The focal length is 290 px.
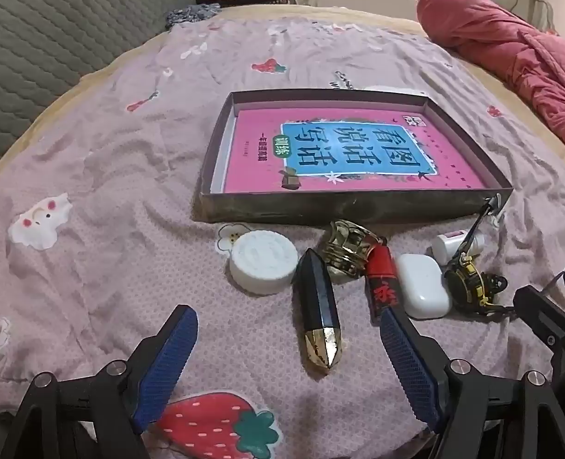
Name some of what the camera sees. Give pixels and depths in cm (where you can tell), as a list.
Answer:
- yellow-black watch (474, 281): 17.1 cm
- shallow dark box (342, 206): 22.7 cm
- small white bottle (449, 243): 21.4 cm
- black-and-gold pointed case (318, 311): 17.8 cm
- rolled pink quilt (564, 101)
- red-and-black tube (380, 281): 20.2 cm

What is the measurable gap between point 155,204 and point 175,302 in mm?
102

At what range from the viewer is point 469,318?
0.181 m

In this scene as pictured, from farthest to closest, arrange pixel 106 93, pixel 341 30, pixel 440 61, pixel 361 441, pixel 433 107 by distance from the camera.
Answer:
pixel 341 30, pixel 440 61, pixel 106 93, pixel 433 107, pixel 361 441

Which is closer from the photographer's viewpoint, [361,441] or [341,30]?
[361,441]

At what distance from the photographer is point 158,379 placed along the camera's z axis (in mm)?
73

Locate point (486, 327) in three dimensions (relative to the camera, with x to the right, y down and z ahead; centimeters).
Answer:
(15.9, 7.6, 17.3)

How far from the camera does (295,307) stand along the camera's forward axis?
0.639 ft

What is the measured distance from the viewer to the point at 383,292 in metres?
0.194

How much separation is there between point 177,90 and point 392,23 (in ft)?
4.192

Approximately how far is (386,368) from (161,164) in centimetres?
30.0

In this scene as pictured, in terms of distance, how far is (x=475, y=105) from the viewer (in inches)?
17.96

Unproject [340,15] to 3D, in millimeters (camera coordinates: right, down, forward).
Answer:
(283, -1073, 1117)

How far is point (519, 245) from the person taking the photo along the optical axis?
219mm

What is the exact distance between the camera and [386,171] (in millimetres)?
283

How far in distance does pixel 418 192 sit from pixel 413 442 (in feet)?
0.630

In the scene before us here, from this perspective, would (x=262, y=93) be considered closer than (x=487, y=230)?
No

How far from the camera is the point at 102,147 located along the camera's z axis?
31.6cm
